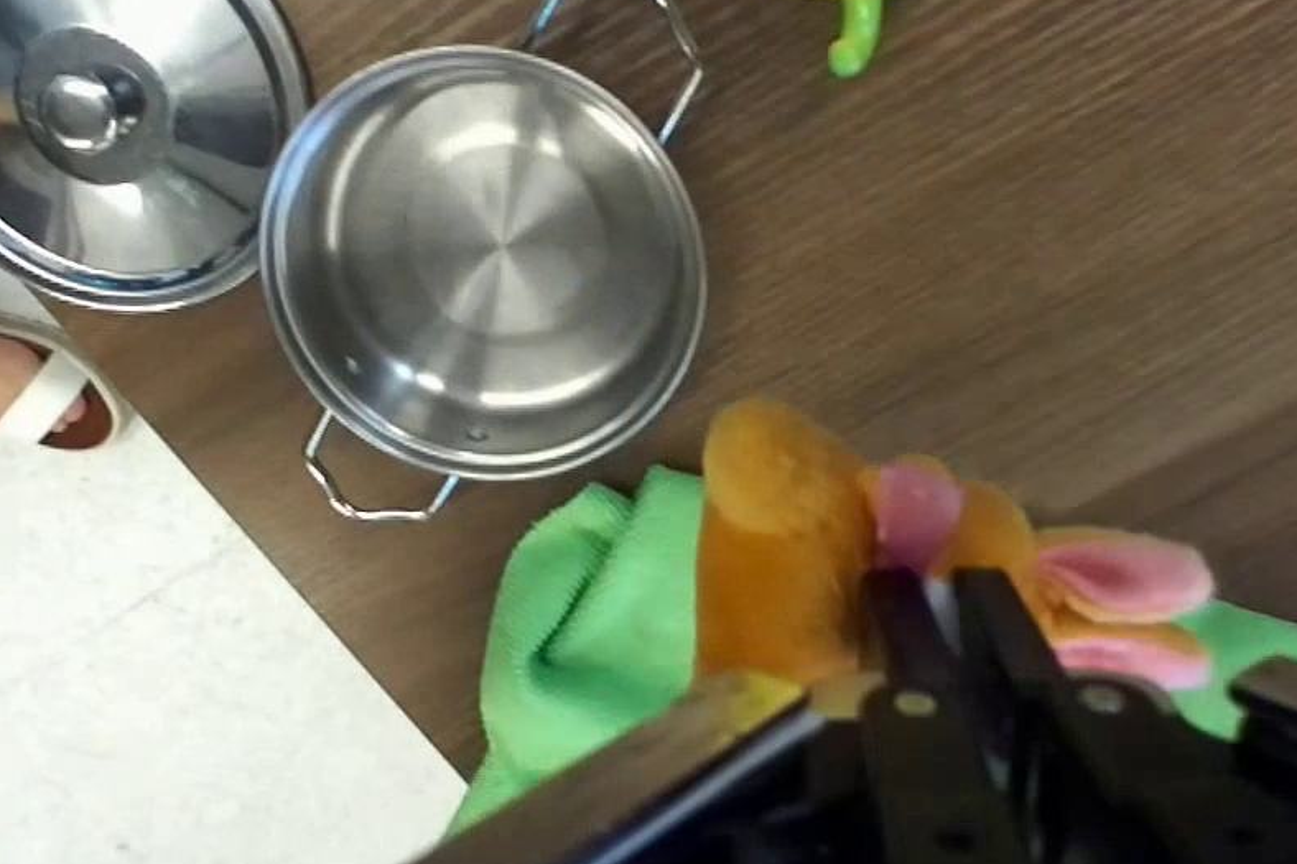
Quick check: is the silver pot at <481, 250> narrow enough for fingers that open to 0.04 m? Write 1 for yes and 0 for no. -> 0
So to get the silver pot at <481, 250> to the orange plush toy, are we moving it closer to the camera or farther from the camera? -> closer
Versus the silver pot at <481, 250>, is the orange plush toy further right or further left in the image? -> right
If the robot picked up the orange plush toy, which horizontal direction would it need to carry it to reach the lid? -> left
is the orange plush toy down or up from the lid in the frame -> down
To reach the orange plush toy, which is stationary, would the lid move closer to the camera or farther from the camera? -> closer
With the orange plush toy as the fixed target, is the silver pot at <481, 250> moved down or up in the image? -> down
